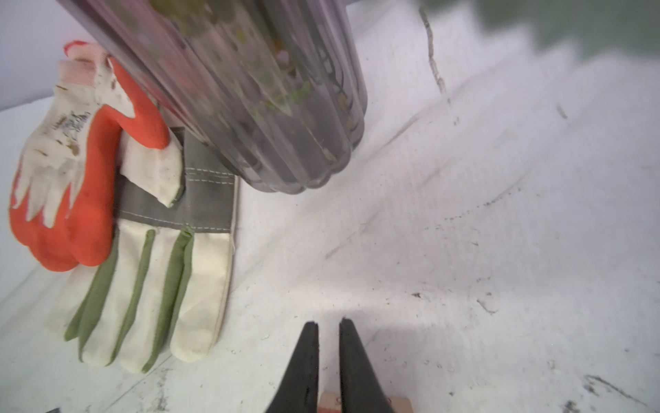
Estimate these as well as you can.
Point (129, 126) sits 16.8 cm from the camera.
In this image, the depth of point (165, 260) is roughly 15.8 cm.
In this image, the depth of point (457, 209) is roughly 14.5 cm.
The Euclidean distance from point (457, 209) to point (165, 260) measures 19.4 cm.
